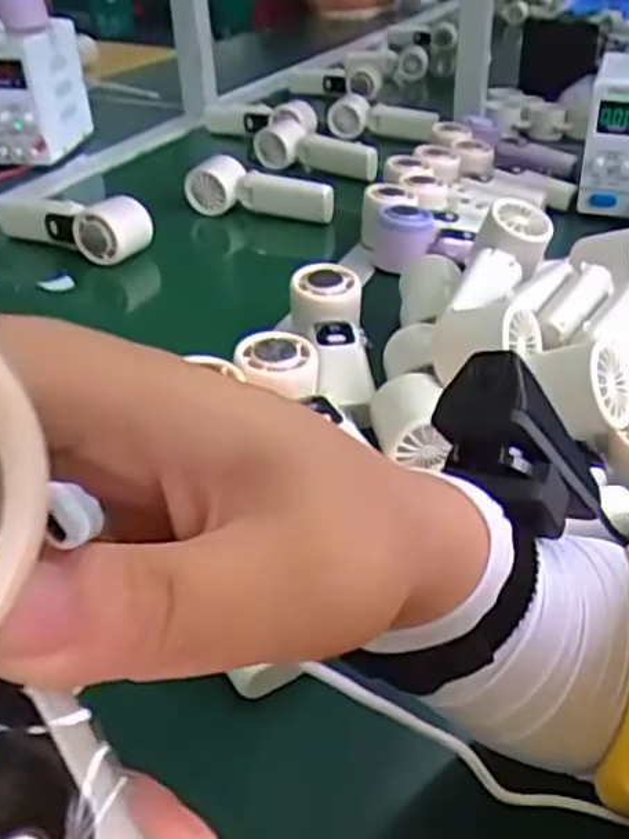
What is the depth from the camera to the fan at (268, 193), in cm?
94.0
